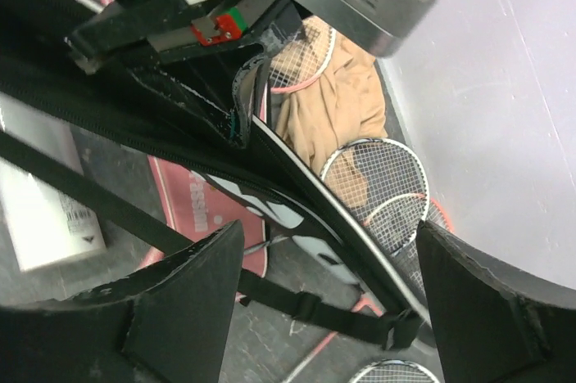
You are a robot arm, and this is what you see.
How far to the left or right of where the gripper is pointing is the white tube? 24.8 centimetres to the left
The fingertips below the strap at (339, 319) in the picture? No
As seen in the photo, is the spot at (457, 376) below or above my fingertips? Below
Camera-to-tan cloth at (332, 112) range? Approximately 52.4 centimetres
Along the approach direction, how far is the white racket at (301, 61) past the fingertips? Approximately 39.3 centimetres
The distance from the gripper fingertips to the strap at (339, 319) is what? Approximately 13.2 centimetres
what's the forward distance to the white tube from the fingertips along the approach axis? Approximately 9.0 centimetres
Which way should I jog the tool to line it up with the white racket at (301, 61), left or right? Left
